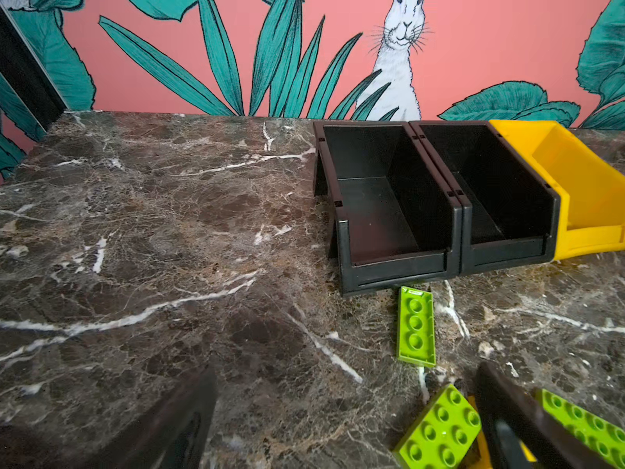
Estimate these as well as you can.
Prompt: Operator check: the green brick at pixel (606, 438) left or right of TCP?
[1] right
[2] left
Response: [1] right

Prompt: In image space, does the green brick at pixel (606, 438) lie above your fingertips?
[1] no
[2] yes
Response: [1] no

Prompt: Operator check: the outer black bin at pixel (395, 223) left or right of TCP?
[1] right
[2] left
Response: [1] right

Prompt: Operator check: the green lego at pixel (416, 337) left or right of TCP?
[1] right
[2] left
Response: [1] right

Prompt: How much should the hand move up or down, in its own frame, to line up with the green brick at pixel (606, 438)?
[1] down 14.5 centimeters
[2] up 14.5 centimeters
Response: [1] down 14.5 centimeters

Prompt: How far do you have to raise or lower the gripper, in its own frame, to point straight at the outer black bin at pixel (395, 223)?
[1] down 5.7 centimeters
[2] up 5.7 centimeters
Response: [1] down 5.7 centimeters

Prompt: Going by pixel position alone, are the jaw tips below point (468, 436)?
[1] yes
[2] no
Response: [2] no

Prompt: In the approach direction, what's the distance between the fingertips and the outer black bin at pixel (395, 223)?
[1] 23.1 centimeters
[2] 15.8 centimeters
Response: [1] 23.1 centimeters

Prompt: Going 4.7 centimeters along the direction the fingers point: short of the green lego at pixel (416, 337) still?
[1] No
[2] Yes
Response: [2] Yes

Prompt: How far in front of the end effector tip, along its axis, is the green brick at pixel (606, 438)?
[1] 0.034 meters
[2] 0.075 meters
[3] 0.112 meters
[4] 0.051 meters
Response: [4] 0.051 meters

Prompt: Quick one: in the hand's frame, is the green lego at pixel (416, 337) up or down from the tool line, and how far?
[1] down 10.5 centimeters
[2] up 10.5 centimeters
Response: [1] down 10.5 centimeters

